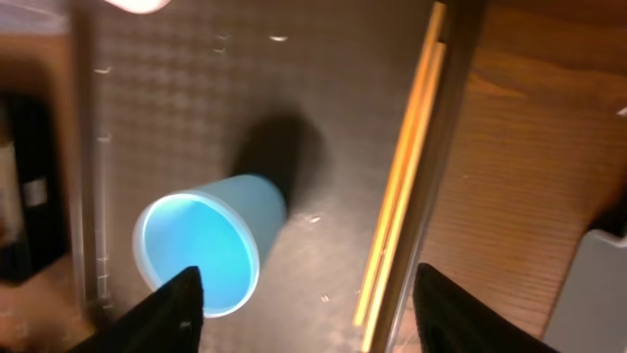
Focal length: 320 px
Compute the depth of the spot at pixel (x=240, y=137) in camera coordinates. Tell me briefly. 248 mm, roughly.
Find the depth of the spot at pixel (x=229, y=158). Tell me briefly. Roughly 254 mm from the viewpoint.
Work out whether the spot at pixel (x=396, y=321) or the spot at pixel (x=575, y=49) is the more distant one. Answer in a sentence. It would be the spot at pixel (x=396, y=321).
